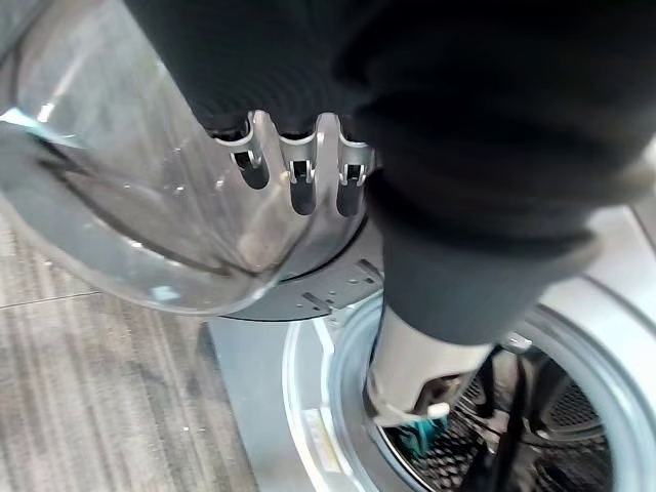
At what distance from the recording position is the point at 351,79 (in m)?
0.066

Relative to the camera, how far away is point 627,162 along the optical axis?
61 mm

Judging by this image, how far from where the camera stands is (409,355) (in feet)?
0.354

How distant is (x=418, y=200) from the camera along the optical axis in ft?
0.242

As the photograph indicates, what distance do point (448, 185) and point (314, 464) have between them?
1.670 feet

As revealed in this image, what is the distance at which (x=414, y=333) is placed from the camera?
0.327 ft

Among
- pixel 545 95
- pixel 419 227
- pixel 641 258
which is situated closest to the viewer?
pixel 545 95

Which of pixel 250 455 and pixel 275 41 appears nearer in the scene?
pixel 275 41

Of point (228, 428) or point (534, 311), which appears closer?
point (534, 311)

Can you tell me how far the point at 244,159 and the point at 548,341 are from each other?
29.7 cm

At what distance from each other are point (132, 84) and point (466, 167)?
0.278 metres

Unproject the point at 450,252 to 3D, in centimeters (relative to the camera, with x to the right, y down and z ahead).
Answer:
(2.7, -0.3, 7.5)

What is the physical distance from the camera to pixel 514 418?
65.6cm

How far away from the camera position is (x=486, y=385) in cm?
67.7

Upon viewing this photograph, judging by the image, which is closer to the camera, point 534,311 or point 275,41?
point 275,41

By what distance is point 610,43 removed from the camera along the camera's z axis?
4.6 centimetres

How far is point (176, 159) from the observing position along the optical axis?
27.6 centimetres

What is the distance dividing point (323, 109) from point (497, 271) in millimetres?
58

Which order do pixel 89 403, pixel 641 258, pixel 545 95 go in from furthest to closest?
1. pixel 89 403
2. pixel 641 258
3. pixel 545 95

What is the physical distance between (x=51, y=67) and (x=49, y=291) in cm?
37.9

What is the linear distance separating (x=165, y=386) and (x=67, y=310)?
0.190m

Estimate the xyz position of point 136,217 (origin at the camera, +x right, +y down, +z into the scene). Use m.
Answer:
(-0.182, -0.044, 0.294)

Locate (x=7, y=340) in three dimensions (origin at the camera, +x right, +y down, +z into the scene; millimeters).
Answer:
(-438, 101, 423)
